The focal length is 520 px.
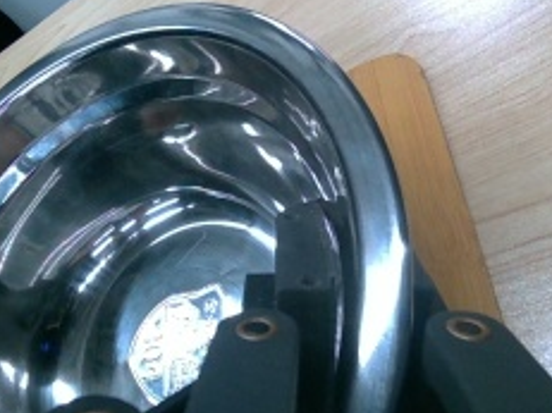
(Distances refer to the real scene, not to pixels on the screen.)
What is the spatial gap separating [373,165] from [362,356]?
30 mm

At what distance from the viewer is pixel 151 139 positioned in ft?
0.566

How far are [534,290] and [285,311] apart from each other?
5.7 cm

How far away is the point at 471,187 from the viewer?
12.1 cm

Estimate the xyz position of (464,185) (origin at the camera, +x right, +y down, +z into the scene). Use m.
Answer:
(0.045, -0.005, 0.122)

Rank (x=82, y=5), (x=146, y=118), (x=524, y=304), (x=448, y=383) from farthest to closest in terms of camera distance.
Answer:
(x=82, y=5)
(x=146, y=118)
(x=524, y=304)
(x=448, y=383)

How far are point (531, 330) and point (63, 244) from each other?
0.147 metres

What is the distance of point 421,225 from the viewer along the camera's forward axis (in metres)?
0.121

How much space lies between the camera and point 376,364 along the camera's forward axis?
0.071 meters

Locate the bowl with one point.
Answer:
[139,263]

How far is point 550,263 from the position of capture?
0.340ft

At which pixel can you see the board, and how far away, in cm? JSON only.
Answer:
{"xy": [414, 146], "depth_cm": 13.3}

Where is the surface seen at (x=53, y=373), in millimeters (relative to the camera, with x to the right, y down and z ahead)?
(-72, 54, 169)

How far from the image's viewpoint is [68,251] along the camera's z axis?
0.179 m

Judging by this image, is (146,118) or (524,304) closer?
(524,304)

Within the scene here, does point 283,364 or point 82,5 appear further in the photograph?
point 82,5

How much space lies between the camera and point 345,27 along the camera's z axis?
177 mm

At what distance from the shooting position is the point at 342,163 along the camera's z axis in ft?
0.285

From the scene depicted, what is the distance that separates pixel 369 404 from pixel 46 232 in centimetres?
14.4
